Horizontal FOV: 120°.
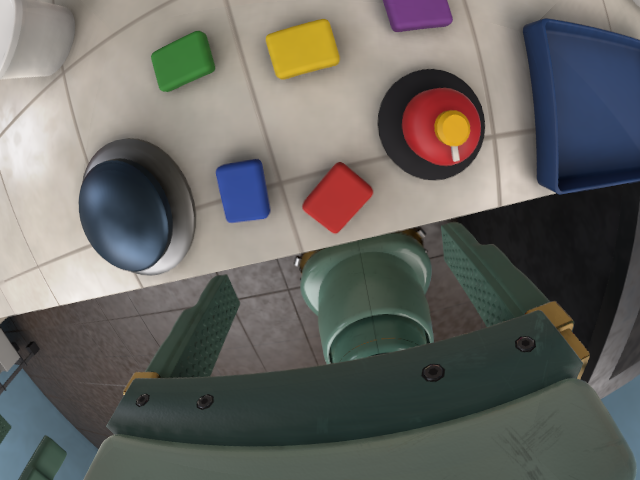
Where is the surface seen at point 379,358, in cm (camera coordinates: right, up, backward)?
(1.3, -2.5, -6.1)

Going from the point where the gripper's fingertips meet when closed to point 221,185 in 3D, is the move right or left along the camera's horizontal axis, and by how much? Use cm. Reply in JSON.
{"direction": "left", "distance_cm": 9.1}

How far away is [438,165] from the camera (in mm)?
239

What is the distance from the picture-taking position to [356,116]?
0.237 meters

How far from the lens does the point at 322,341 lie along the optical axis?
0.835 metres

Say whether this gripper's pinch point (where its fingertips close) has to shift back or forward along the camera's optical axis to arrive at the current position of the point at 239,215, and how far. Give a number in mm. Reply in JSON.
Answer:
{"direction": "forward", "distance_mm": 105}

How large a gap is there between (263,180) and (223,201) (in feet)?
0.129

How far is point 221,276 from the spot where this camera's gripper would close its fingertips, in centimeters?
5.9

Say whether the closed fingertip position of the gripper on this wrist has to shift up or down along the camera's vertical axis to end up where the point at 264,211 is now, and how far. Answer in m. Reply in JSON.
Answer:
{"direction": "up", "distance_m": 0.038}

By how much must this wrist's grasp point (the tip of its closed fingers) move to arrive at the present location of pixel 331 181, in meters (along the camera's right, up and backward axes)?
(0.002, 0.061, -0.091)

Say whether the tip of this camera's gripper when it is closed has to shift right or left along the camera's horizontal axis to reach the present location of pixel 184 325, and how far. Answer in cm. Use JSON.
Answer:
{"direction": "left", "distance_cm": 6.4}

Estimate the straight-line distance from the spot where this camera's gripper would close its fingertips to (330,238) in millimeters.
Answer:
131

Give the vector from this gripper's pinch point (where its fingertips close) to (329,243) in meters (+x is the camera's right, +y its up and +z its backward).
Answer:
(0.002, 0.011, -0.133)

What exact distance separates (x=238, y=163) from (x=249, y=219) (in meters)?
0.049

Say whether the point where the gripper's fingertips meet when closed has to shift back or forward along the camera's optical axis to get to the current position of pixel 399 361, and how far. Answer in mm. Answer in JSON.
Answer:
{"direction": "back", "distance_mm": 93}

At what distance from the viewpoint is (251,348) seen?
4.966 feet

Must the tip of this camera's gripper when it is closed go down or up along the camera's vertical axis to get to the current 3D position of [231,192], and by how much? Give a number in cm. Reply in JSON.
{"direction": "up", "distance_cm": 5.4}

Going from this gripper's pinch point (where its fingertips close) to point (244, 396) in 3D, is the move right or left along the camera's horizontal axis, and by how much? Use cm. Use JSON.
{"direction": "left", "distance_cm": 2.4}

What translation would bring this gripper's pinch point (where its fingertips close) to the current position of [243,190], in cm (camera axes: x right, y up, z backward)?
(-7.1, 5.5, -9.6)

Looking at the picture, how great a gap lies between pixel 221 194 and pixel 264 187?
3.8 centimetres
